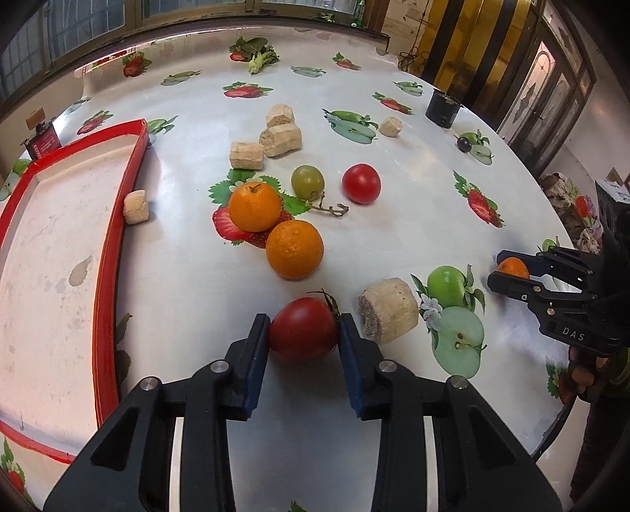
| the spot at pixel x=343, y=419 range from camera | 11.1 cm |
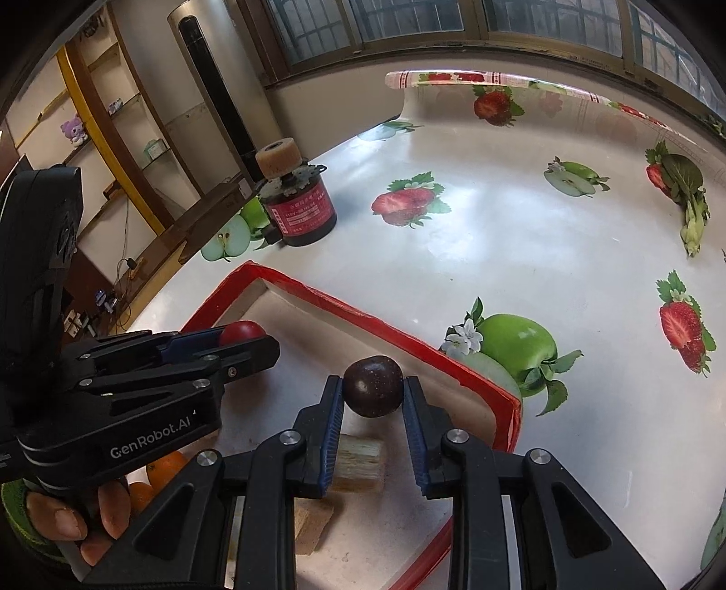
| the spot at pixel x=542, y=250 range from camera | 17.5 cm |
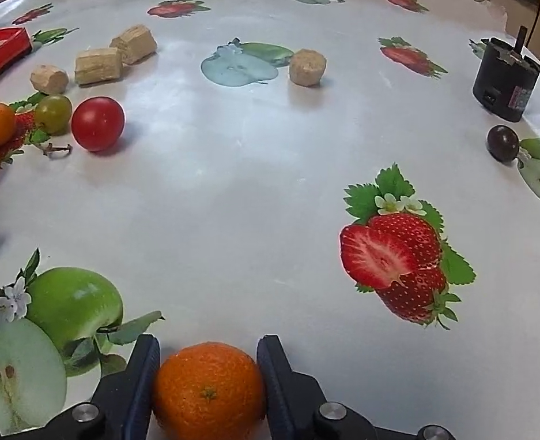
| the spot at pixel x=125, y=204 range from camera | 16.8 cm |
